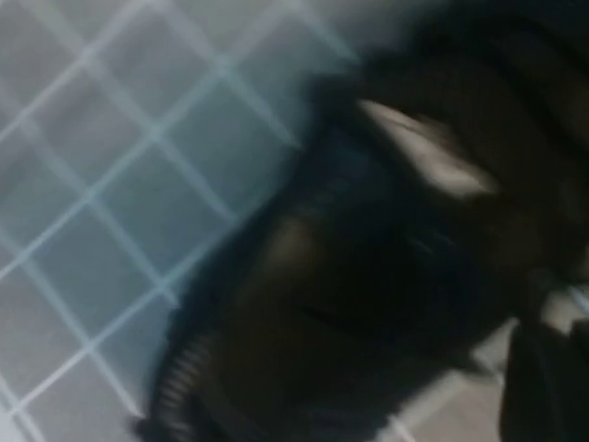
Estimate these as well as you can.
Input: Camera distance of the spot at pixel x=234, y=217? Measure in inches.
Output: Somewhere near 12.1 in.
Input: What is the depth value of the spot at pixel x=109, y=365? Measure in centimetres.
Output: 30.8 cm or so.
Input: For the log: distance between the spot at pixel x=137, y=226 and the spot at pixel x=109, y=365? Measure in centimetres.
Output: I get 5.7 cm.
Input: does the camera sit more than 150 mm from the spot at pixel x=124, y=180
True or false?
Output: true
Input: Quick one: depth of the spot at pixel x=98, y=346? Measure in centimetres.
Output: Roughly 31.0 cm.
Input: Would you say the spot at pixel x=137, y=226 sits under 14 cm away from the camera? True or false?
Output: false
